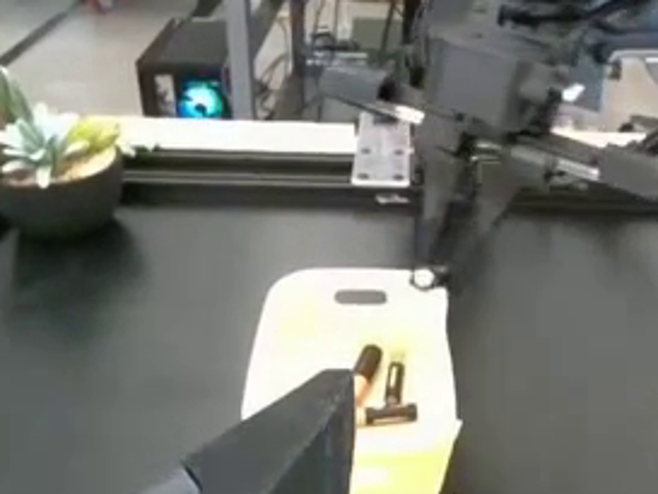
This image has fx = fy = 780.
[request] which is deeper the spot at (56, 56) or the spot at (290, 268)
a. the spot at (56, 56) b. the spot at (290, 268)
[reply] a.
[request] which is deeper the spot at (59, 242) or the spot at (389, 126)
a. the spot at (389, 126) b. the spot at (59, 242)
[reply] a.
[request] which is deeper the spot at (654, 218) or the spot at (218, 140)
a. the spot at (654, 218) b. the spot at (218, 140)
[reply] b.
